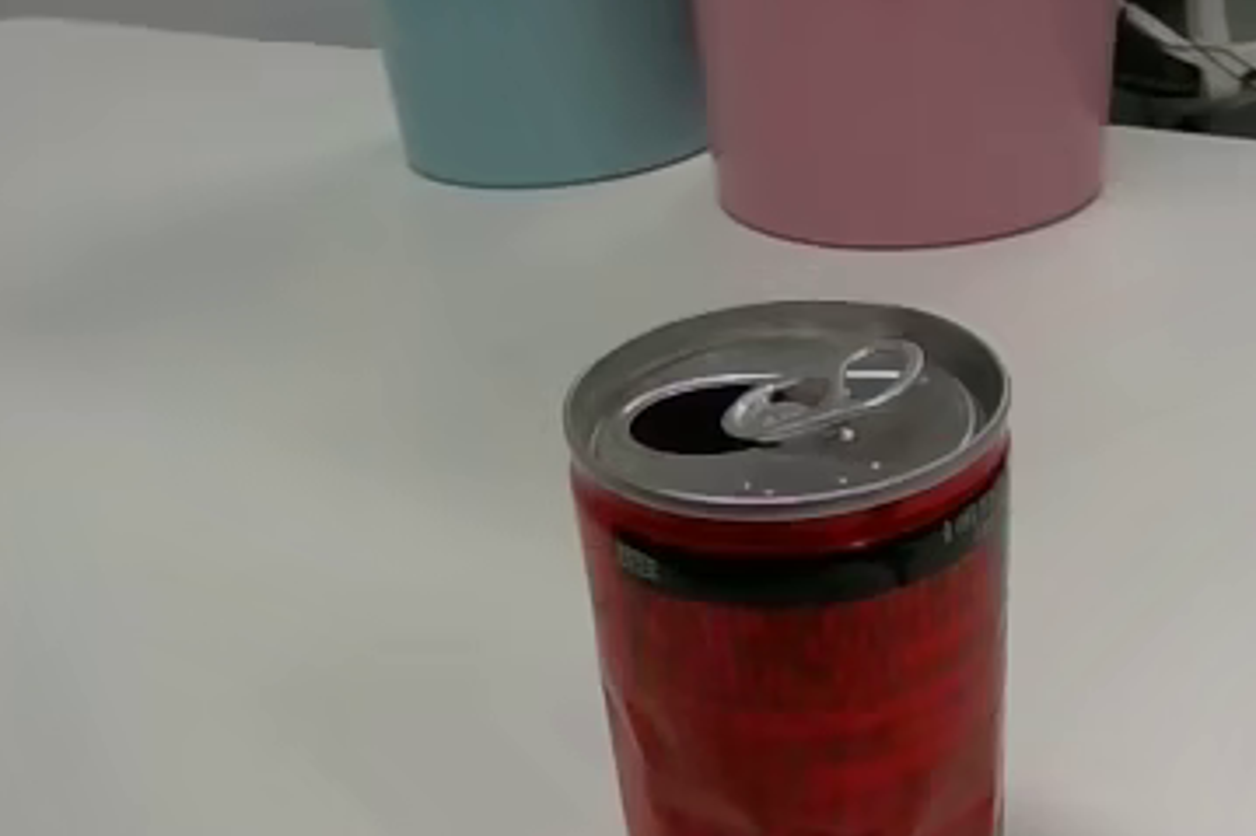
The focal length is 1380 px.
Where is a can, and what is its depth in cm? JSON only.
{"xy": [799, 578], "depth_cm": 14.5}
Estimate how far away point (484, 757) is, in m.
0.27
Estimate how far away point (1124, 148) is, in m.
0.55
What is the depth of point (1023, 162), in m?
0.47
